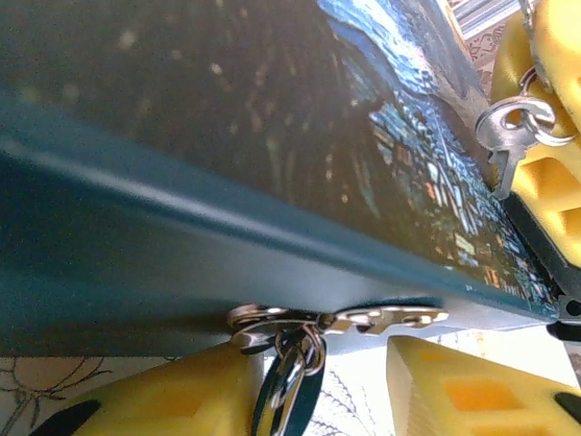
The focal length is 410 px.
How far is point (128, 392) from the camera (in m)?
0.067
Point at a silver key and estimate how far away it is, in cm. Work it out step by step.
Location: (509, 141)
Endpoints: (478, 121), (526, 153)
Apparent size = √((526 − 478)² + (153 − 121)²) = 58 px
Real size ≈ 1.2 cm
Distance = focal length × real size ÷ apparent size = 410 × 1.2 ÷ 58 = 8.5 cm
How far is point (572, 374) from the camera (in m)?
0.484
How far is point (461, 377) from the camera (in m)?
0.070
